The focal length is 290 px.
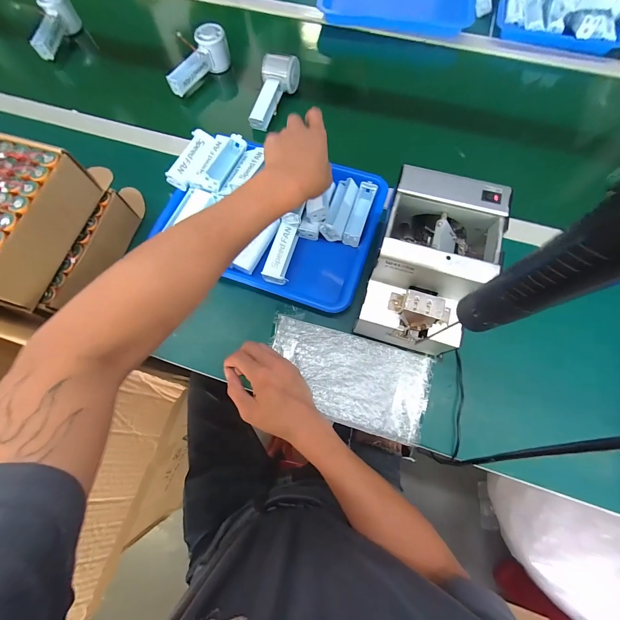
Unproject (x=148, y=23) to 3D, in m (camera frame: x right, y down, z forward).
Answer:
(-0.583, -1.031, 1.046)

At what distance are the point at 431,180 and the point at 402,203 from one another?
0.038m

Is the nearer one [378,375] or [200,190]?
[378,375]

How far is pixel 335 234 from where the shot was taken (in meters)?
0.455

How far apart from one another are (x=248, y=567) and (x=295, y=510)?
0.168 meters

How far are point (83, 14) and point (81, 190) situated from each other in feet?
3.324

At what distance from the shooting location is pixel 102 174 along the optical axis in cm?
42.8

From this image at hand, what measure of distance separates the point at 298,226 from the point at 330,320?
0.515 ft

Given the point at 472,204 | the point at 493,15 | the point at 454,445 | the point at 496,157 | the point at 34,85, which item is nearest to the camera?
the point at 472,204

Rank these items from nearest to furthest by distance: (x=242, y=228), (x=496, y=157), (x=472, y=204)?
(x=242, y=228)
(x=472, y=204)
(x=496, y=157)

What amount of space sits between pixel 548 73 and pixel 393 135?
36.3cm

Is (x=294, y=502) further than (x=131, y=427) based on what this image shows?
Yes

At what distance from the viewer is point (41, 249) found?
0.358m

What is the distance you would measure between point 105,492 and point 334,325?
36.9cm

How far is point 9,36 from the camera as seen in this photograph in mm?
898

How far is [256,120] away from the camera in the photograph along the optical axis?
54.2 cm

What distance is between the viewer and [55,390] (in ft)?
0.587

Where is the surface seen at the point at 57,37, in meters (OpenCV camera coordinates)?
(-0.533, -0.576, 0.613)

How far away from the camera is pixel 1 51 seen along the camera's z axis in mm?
940

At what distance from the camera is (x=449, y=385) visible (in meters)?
0.404

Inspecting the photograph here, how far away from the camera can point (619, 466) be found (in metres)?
0.378

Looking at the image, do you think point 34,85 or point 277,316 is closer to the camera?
point 277,316

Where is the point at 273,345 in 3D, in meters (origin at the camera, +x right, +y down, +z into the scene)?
(-0.053, 0.053, 0.428)
